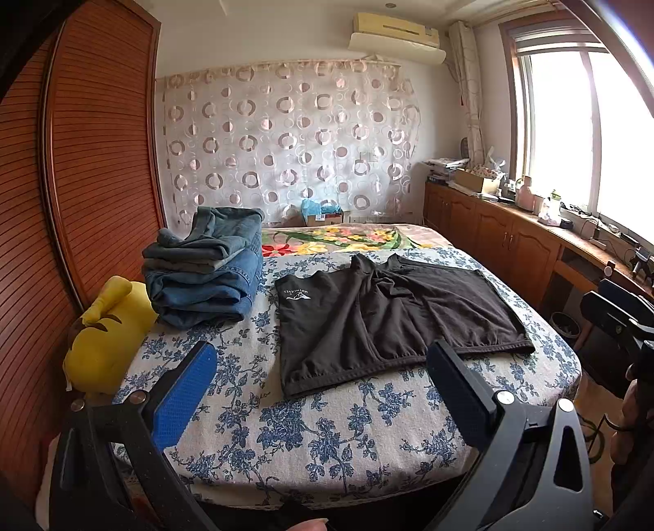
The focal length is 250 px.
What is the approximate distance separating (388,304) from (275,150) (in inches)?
73.80

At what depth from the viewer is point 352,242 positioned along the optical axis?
1.30 meters

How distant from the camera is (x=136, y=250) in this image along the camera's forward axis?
0.87 meters

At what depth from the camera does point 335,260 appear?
0.54 metres

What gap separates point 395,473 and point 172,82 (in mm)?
2591

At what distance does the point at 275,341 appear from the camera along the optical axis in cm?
32.8

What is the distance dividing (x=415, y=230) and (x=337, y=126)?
1097mm

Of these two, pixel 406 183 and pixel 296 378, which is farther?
pixel 406 183

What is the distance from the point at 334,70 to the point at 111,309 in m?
2.19

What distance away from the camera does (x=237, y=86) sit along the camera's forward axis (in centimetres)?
154.6

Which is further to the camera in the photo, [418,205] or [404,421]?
[418,205]

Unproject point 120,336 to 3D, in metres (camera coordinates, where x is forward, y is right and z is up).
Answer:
(0.416, -0.443, -0.136)

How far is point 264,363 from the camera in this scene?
29.2 cm

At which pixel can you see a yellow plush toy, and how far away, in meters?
(106, 326), 0.405 meters

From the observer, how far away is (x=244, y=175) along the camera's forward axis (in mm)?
1910

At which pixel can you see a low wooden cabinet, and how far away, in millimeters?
(510, 241), 1234 millimeters

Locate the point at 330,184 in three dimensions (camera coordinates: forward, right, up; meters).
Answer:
(2.058, 0.075, 0.771)

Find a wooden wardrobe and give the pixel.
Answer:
(82, 163)

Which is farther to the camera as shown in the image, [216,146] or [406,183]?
[406,183]

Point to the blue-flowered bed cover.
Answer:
[319, 433]

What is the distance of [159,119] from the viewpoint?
5.051ft
